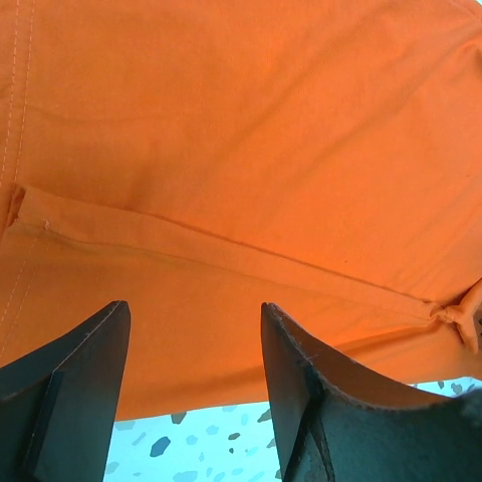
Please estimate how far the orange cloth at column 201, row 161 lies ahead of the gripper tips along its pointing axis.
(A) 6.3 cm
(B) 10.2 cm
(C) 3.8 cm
(B) 10.2 cm
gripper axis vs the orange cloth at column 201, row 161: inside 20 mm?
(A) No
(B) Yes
(B) Yes
